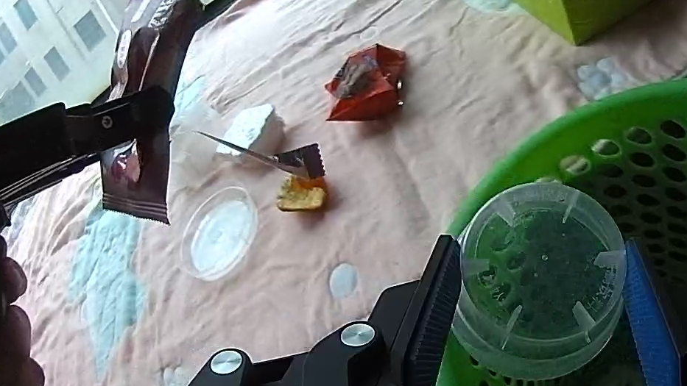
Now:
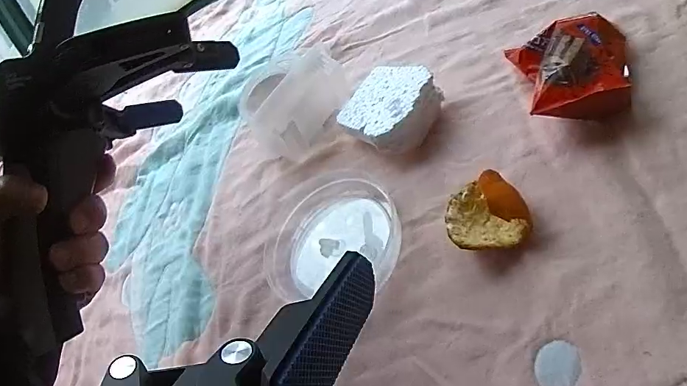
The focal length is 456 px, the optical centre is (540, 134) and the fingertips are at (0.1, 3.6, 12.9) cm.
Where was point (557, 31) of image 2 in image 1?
[350, 63]
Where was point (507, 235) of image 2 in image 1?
[313, 201]
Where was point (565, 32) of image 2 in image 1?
[354, 62]
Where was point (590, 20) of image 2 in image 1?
[371, 50]
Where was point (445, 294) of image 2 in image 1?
[280, 248]
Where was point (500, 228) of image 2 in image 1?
[309, 197]
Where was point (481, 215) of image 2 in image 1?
[298, 192]
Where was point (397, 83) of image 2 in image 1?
[252, 118]
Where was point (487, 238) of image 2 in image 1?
[301, 205]
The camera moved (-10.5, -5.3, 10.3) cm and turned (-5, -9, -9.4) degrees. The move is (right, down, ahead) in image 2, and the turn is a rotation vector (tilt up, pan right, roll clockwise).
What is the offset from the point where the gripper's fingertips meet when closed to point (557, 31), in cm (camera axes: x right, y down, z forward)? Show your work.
Same point in image 1: (350, 63)
Lens distortion: too large to triangulate
Depth by eye ≈ 28.7 cm
Right of the camera = (x - centre x) · depth / focal length = (557 - 540) · 28.7 / 456 = 1.1 cm
Down from the camera = (y - centre y) · depth / focal length = (31 - 134) · 28.7 / 456 = -6.5 cm
From the fingertips = (right, down, depth) - fingertips = (1.1, -6.5, 28.7) - (0.1, 3.6, 12.9) = (1.0, -10.1, 15.8) cm
Between the fingers? no
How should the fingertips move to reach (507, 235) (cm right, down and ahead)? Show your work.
Same point in image 1: (313, 201)
Lens distortion: too large to triangulate
Depth by eye ≈ 22.6 cm
Right of the camera = (x - centre x) · depth / focal length = (507 - 540) · 22.6 / 456 = -1.6 cm
Down from the camera = (y - centre y) · depth / focal length = (235 - 134) · 22.6 / 456 = 5.0 cm
From the fingertips = (right, down, depth) - fingertips = (-1.6, 5.0, 22.6) - (0.1, 3.6, 12.9) = (-1.7, 1.4, 9.7) cm
Between the fingers? no
